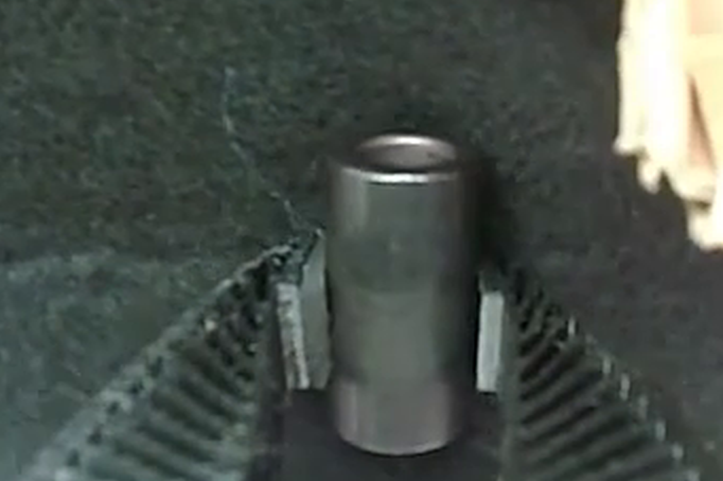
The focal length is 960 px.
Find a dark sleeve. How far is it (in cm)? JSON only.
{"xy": [395, 289], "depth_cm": 11.8}
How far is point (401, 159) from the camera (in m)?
0.121
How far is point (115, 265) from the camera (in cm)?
14.5
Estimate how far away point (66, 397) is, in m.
0.153
